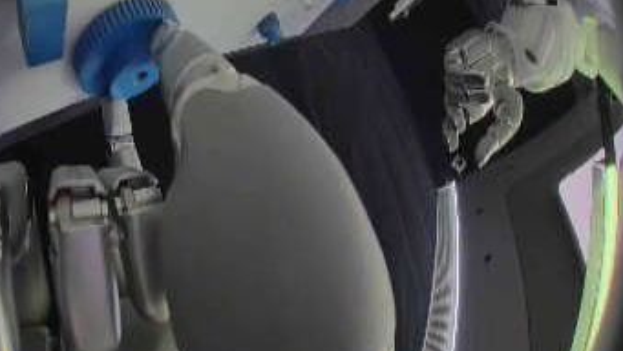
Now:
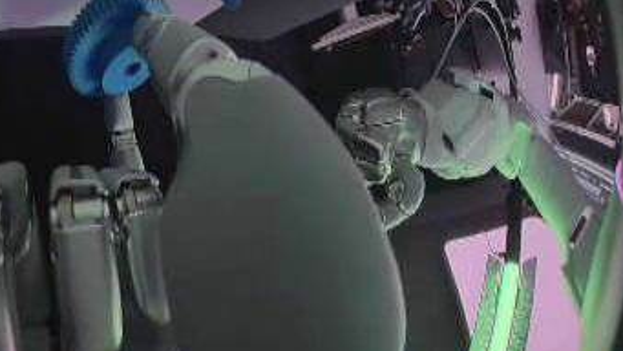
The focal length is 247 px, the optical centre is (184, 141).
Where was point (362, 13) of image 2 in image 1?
out of view
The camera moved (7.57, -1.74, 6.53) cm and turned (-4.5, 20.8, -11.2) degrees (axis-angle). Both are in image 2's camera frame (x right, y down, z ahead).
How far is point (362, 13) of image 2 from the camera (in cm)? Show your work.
Match in image 1: out of view, so can't triangulate
Depth: about 117.1 cm
